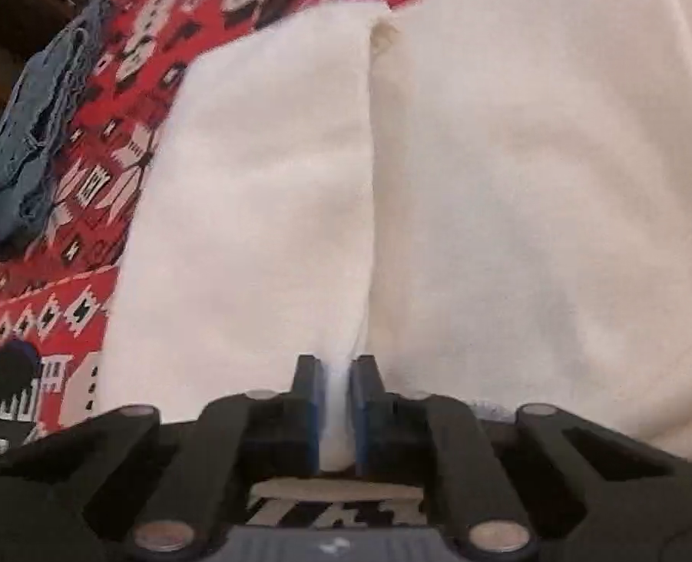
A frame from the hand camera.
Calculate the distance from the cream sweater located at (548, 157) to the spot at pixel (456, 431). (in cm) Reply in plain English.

It comes to 11.0 centimetres.

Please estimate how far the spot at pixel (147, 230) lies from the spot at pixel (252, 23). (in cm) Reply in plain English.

Roughly 20.8 centimetres.

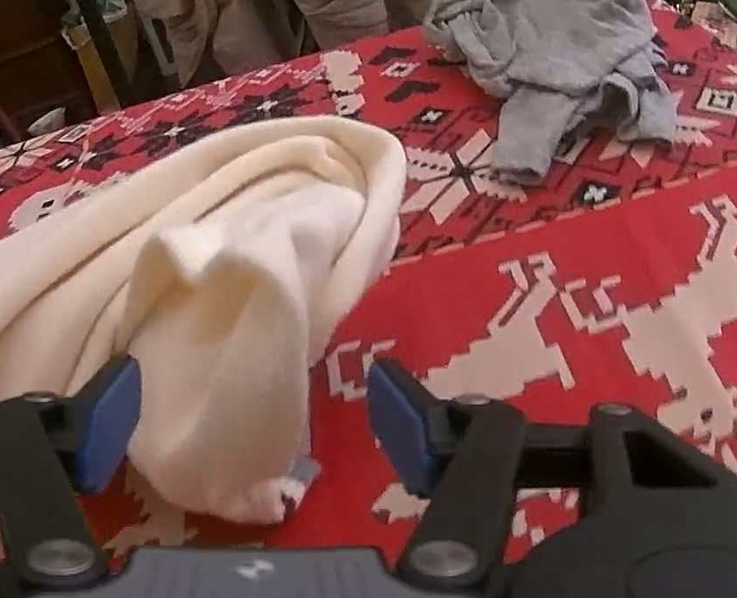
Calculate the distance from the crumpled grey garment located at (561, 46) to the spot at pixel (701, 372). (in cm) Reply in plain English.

It comes to 25.3 centimetres.

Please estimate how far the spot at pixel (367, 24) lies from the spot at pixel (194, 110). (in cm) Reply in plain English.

Roughly 68.2 centimetres.

